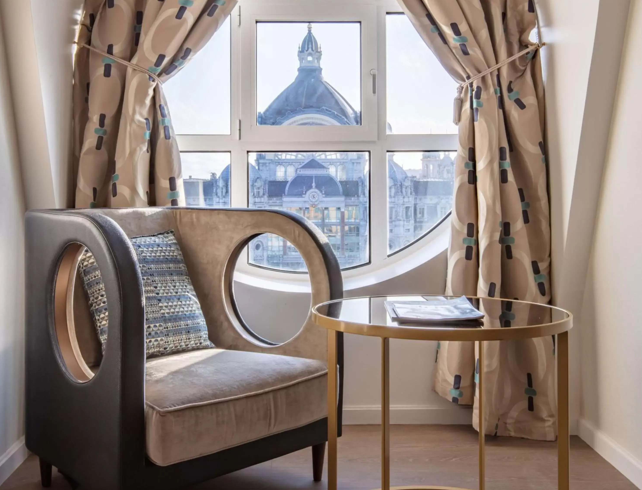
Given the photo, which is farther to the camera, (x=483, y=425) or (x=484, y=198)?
(x=484, y=198)

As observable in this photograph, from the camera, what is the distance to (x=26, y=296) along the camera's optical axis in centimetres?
155

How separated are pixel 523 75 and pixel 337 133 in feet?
2.41

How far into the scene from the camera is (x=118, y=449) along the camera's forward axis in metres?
1.19

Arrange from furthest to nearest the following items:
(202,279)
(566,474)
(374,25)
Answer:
1. (374,25)
2. (202,279)
3. (566,474)

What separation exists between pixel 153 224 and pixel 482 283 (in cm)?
113

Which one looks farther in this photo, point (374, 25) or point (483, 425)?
point (374, 25)

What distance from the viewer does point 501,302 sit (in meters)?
1.40

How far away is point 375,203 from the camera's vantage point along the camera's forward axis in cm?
239

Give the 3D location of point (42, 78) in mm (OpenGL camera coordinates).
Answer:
(-857, 512, -1758)

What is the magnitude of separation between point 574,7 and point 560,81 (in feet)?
0.78

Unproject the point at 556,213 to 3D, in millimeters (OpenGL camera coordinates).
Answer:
(831, 112, -2026)

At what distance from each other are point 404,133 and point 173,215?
1.05 metres

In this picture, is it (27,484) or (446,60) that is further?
(446,60)

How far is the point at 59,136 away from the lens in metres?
1.91

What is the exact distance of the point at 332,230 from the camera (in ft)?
7.91

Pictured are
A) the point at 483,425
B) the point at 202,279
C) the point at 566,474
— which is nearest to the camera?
the point at 566,474

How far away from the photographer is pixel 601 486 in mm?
1651

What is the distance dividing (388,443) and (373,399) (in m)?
0.94

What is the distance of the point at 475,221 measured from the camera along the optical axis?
2085 millimetres

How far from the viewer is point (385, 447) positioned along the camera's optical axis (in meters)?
1.25

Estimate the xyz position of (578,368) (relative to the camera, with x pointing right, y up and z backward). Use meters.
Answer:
(0.93, -0.45, -2.06)

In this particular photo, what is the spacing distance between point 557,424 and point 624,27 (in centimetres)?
123
